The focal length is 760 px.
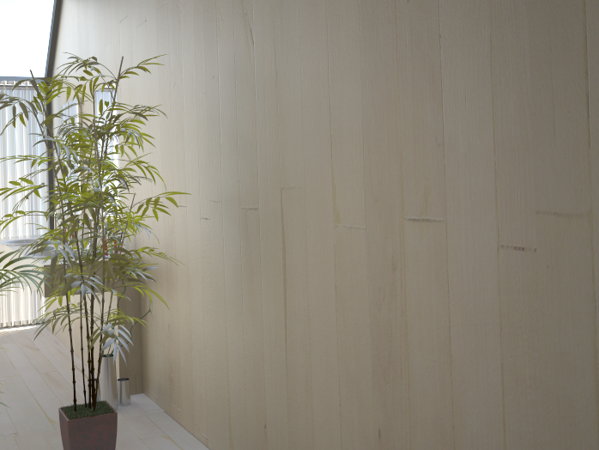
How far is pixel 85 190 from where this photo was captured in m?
3.10

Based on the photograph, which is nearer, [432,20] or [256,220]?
[432,20]

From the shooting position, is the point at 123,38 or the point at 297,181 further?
the point at 123,38

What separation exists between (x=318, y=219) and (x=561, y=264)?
101cm

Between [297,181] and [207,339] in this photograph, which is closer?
[297,181]

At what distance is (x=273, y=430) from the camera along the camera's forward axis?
288cm

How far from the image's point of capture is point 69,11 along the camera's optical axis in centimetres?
576

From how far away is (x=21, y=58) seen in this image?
15.7 m

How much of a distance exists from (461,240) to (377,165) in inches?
15.7

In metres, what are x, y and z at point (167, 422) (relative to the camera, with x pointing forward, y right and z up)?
(3.86, -0.66, -0.99)

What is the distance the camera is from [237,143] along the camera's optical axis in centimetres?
303

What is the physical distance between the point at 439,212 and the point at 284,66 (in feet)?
3.15

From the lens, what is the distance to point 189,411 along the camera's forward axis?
3.70 metres

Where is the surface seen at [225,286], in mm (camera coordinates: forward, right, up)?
(3221, -314, -257)

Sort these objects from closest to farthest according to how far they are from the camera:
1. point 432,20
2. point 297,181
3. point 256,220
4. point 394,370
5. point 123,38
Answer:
point 432,20 → point 394,370 → point 297,181 → point 256,220 → point 123,38

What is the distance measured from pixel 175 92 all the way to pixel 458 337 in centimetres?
222

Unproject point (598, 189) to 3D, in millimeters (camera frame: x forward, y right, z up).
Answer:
(1501, 582, 70)

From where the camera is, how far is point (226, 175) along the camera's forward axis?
10.3ft

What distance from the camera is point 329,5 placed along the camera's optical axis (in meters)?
2.34

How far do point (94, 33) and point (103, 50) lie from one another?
0.27m

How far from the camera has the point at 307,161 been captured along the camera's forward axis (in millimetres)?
2524

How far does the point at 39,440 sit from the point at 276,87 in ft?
6.95

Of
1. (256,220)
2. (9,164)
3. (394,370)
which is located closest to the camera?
(394,370)
